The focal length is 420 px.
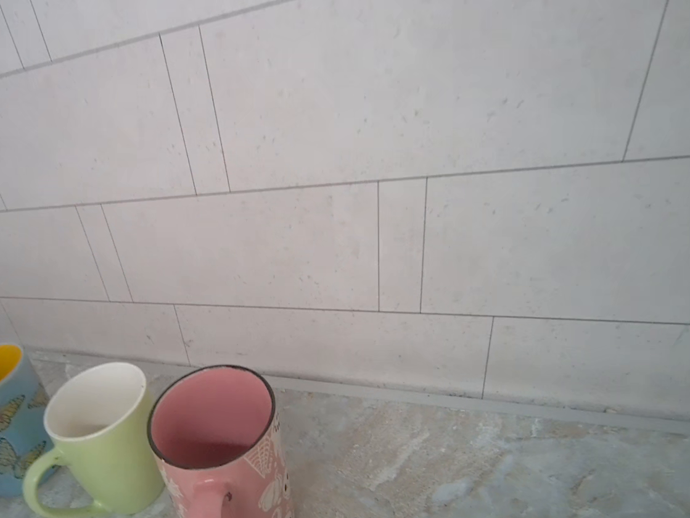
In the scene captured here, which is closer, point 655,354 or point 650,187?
point 650,187

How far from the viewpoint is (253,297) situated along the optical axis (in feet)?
1.468

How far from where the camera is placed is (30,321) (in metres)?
0.519

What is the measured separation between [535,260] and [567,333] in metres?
0.073

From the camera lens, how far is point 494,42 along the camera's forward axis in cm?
33.4

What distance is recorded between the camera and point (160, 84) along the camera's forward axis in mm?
364

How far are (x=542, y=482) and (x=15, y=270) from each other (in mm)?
632

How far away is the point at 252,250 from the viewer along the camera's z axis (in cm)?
42.5

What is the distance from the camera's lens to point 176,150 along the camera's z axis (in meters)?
0.389

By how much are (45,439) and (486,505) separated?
38.2 cm

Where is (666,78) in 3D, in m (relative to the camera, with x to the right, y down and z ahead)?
(0.189, -0.101, 0.335)

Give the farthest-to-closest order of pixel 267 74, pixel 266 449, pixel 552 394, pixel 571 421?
1. pixel 552 394
2. pixel 571 421
3. pixel 267 74
4. pixel 266 449

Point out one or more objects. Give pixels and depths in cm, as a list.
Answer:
- pink ghost mug [265,488]: 24.8 cm

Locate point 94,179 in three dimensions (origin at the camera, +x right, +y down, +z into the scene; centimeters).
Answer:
(-27.3, -8.3, 41.2)

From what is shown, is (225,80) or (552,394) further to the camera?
(552,394)

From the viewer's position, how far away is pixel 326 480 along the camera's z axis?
345 millimetres

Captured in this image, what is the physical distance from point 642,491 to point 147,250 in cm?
47.3

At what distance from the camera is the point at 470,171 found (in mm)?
371
